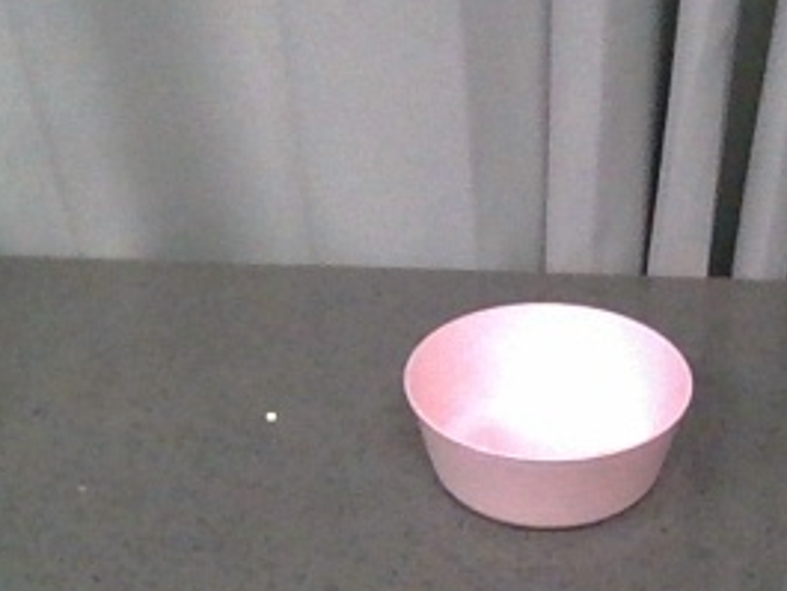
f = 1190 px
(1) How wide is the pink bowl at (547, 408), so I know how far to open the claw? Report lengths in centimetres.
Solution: 11.1 cm
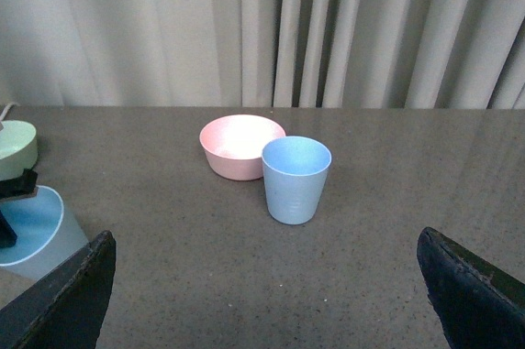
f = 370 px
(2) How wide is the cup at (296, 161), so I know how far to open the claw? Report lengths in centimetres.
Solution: 6.4 cm
